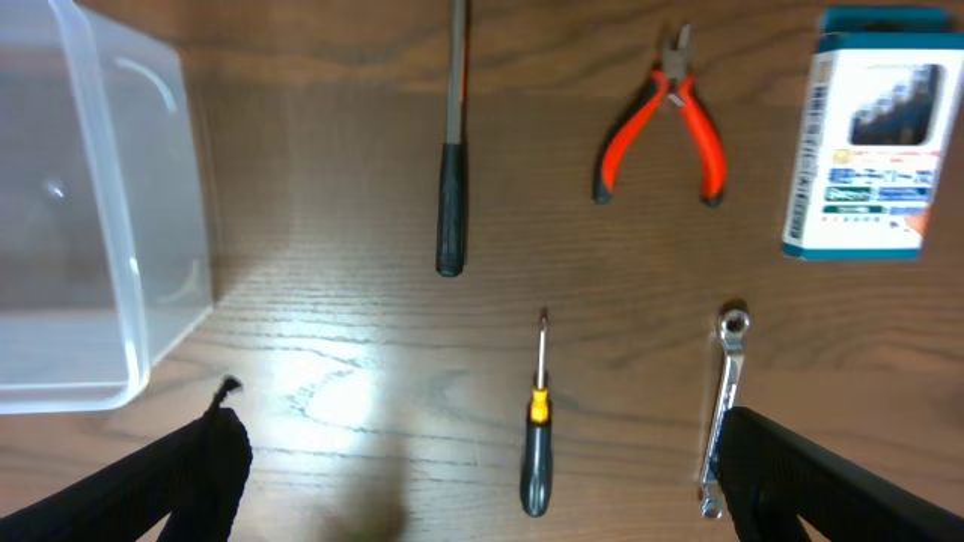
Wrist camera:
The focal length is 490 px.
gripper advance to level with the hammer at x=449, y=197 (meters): 0.215
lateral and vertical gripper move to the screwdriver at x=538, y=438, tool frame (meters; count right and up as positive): +0.041, -0.175
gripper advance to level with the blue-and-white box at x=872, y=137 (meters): 0.222
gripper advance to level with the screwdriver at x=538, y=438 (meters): 0.186
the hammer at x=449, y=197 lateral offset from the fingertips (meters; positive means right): -0.018
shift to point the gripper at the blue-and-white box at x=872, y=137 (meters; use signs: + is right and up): +0.232, +0.023
